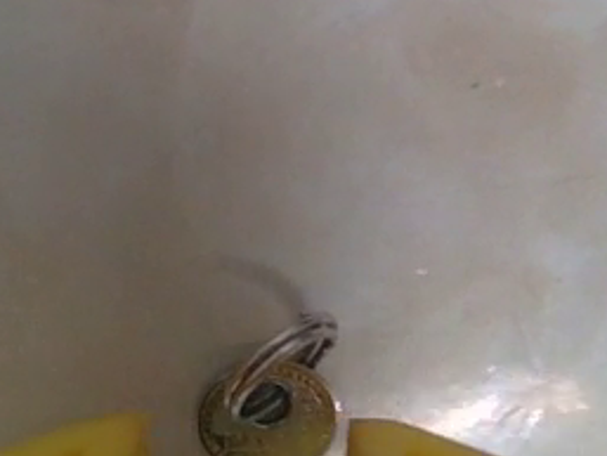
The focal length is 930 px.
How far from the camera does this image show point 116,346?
4.01 inches

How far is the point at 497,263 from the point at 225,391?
0.117 feet

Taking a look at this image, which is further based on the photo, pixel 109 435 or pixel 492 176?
pixel 492 176

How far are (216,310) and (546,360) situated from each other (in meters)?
0.043

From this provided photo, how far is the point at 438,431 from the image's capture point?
116mm

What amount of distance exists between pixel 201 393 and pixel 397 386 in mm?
24

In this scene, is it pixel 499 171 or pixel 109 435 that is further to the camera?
pixel 499 171

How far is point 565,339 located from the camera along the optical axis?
11.9 centimetres

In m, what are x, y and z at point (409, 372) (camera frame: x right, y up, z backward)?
(0.012, -0.017, -0.114)

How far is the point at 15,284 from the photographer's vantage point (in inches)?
3.82

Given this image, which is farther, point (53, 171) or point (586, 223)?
point (586, 223)

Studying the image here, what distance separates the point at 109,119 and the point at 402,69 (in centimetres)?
3.4

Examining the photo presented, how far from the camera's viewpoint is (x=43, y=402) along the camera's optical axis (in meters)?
0.101

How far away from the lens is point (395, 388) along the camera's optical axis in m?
0.113

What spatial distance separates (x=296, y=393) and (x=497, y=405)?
0.027 m

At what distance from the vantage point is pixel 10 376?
0.099 m

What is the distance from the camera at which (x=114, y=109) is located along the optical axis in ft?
0.317

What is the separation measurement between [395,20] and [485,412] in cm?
4.9

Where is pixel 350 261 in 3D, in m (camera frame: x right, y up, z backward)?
(0.005, -0.004, -0.108)

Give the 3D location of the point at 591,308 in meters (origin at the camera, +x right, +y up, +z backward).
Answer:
(0.036, -0.010, -0.120)

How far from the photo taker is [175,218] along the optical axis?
101 mm
